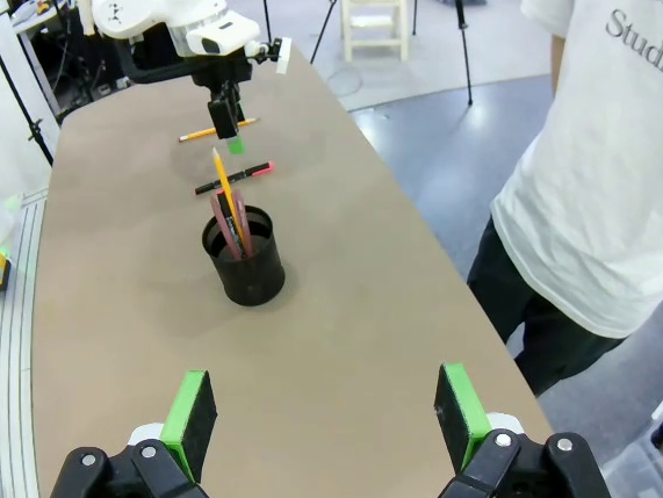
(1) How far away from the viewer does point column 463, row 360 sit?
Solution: The z-distance from the camera to point column 463, row 360 is 46.3 cm.
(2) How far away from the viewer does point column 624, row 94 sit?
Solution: The z-distance from the camera to point column 624, row 94 is 36.4 cm.
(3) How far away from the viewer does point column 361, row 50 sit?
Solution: The z-distance from the camera to point column 361, row 50 is 280.0 cm.
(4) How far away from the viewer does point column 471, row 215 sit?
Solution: The z-distance from the camera to point column 471, row 215 is 184.2 cm.
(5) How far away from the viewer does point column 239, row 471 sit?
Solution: The z-distance from the camera to point column 239, row 471 is 39.8 cm.
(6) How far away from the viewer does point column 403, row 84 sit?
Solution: The z-distance from the camera to point column 403, row 84 is 251.4 cm.
